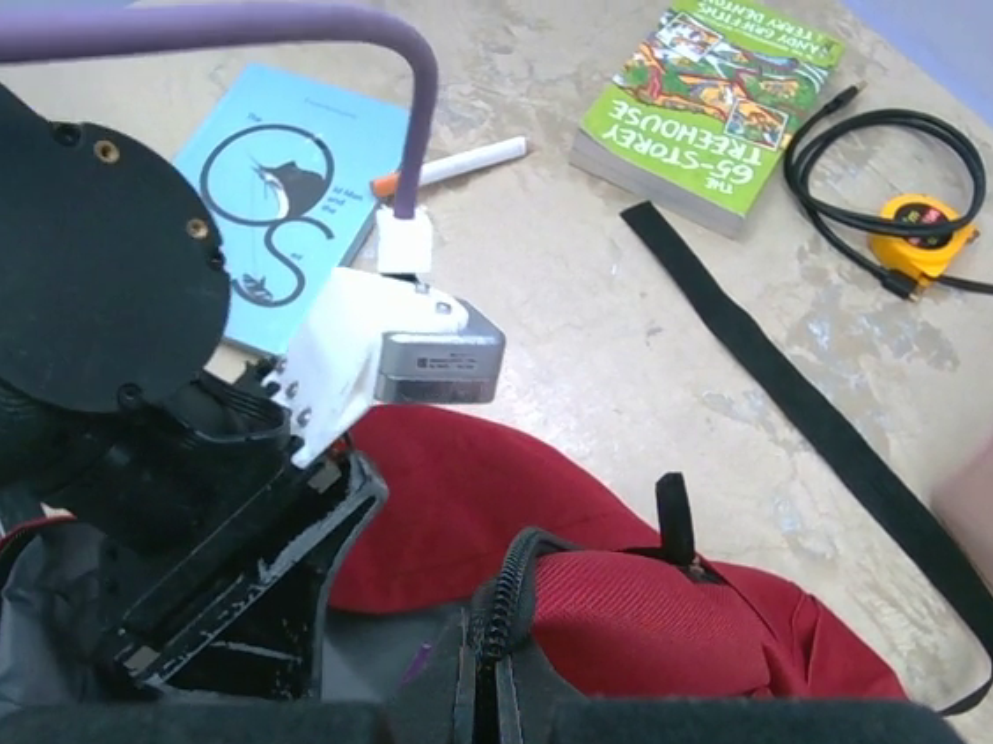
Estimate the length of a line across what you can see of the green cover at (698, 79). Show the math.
Real size: about 12.7 cm
Endpoints: (643, 43), (788, 137)
Size in the image = sqrt((788 - 643)^2 + (137 - 43)^2) = 173 px
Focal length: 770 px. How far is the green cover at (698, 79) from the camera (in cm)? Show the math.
Distance from the camera = focal length * real size / size in the image = 770 * 12.7 / 173 = 56.5 cm
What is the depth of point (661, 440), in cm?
45.9
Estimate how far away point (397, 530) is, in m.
0.361
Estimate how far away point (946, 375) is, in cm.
48.2
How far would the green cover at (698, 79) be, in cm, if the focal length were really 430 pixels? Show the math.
Distance from the camera = focal length * real size / size in the image = 430 * 12.7 / 173 = 31.6 cm
